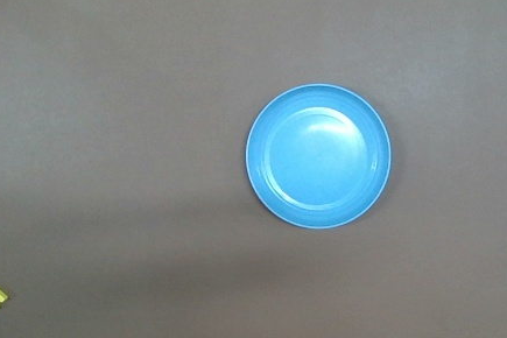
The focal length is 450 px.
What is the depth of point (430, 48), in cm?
61.2
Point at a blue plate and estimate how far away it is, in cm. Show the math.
Location: (319, 146)
Edges: (246, 156), (391, 156)
Size in pixels = 391 - 246 = 145 px
Real size ≈ 19.8 cm
Distance from the camera = focal length × real size / size in pixels = 450 × 19.8 / 145 = 61.4 cm
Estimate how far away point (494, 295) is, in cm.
65.9
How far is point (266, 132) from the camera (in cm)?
62.4
